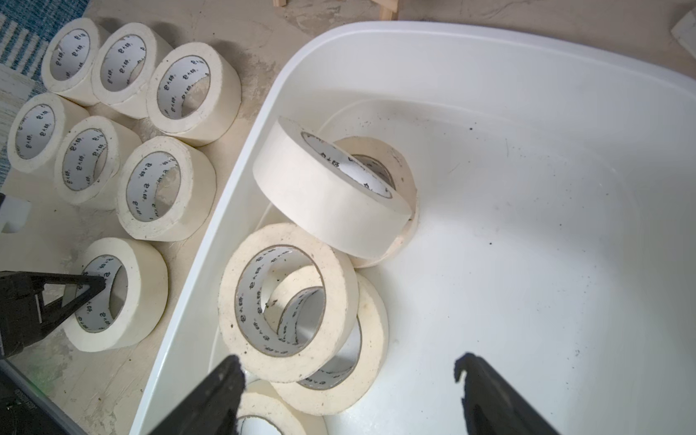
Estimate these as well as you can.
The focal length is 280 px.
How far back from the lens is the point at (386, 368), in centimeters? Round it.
27 cm
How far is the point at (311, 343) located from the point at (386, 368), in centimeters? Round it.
9 cm
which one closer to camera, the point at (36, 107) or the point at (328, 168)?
the point at (328, 168)
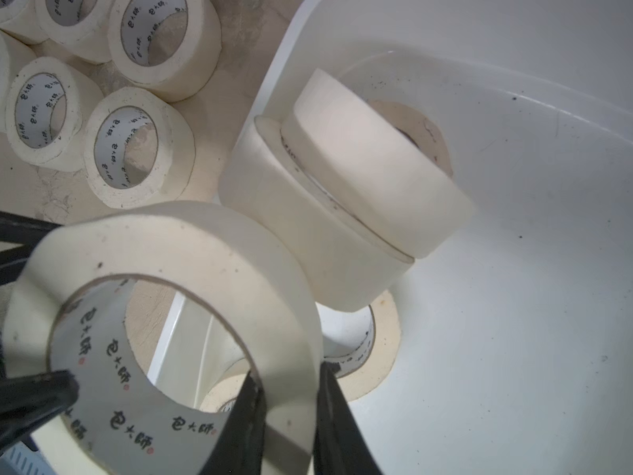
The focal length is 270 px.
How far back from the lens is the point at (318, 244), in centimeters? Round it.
13 cm
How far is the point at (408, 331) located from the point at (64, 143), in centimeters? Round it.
41 cm
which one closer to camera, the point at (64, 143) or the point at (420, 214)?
the point at (420, 214)
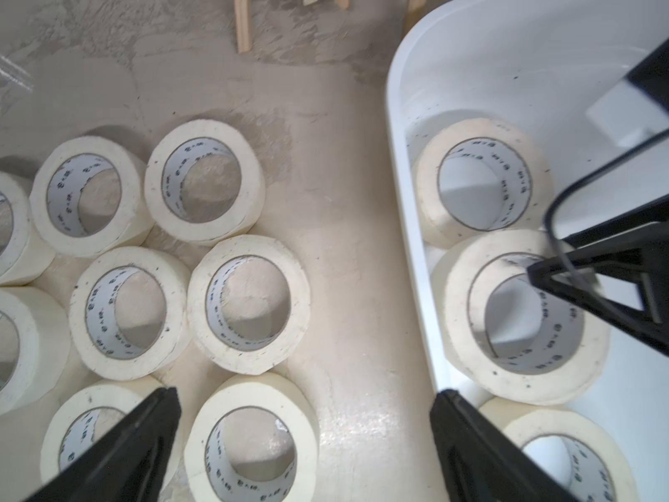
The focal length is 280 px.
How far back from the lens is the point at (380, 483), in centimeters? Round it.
27 cm
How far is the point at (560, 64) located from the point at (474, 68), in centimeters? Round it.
9 cm
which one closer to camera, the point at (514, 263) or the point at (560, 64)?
the point at (514, 263)
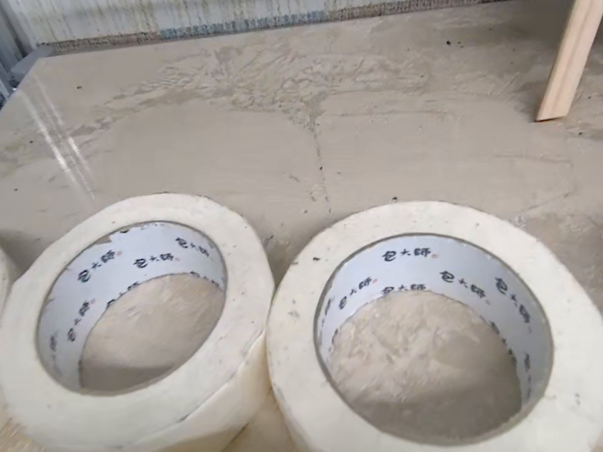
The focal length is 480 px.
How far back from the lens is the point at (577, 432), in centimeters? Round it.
14 cm
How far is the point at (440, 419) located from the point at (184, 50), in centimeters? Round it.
35 cm
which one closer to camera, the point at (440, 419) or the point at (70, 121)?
the point at (440, 419)
